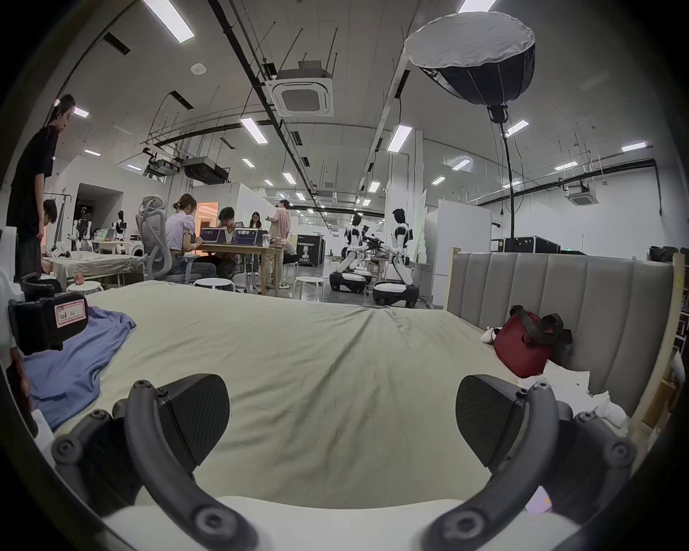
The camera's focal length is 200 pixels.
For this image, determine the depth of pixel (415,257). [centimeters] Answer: 345.8 centimeters
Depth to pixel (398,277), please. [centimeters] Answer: 371.3 centimeters
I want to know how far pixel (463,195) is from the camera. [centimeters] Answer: 691.8 centimeters
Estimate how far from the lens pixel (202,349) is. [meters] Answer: 0.421 meters
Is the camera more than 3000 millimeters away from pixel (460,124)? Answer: Yes
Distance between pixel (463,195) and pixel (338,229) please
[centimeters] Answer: 532.8 centimeters
